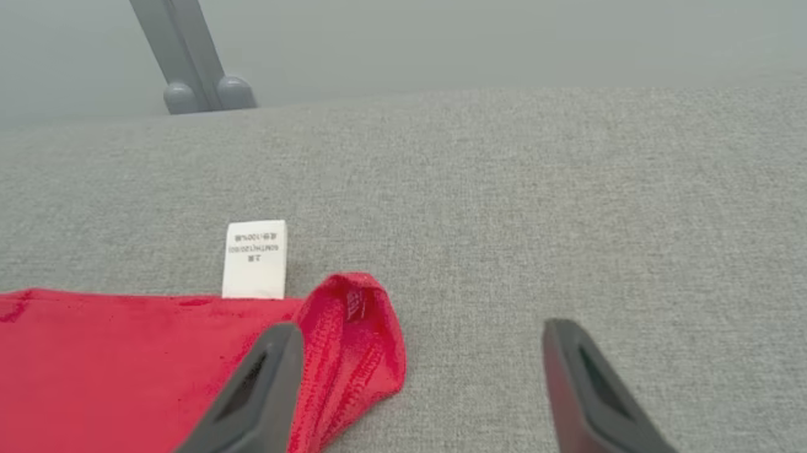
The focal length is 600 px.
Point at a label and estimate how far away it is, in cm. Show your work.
Location: (254, 240)
Edges: (225, 259), (285, 259)
Size in pixels = 285 − 225 = 60 px
True size ≈ 2.6 cm
Distance from the camera = focal length × true size ÷ size in pixels = 600 × 2.6 ÷ 60 = 26.0 cm
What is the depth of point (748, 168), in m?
0.290
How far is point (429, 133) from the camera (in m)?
0.349
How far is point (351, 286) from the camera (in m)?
0.223
